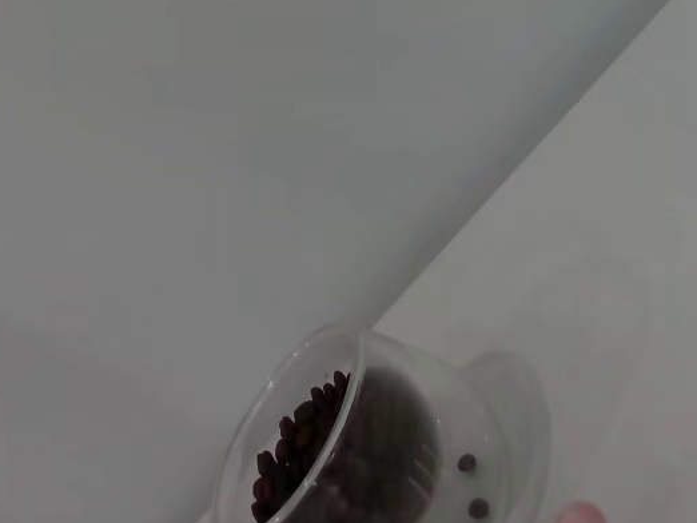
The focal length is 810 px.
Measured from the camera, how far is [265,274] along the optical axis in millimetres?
476

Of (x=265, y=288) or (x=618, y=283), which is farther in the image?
(x=265, y=288)

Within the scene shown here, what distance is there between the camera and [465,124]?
45.4 cm

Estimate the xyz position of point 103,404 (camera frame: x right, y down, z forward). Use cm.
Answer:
(-15.1, 8.8, 49.8)

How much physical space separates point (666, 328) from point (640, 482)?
0.054m

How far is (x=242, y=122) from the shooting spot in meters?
0.430

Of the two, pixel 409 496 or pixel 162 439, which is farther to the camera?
pixel 162 439

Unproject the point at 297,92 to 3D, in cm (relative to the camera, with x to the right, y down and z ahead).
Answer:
(-2.7, -9.0, 42.8)

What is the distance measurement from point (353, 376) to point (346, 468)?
0.094 feet

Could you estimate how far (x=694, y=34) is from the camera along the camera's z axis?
35.9 cm

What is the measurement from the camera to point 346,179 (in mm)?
457

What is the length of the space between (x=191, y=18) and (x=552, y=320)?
22.7cm

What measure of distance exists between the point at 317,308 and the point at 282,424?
0.184 meters

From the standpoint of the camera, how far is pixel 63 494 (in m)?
0.524

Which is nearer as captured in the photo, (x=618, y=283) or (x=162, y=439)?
(x=618, y=283)

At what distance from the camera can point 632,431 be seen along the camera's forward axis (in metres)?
0.262

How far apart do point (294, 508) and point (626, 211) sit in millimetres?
180

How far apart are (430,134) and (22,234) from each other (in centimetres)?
23.1

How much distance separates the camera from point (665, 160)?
326mm

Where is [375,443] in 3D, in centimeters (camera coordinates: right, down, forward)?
(0.9, 5.8, 26.0)

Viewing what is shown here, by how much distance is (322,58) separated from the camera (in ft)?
1.382
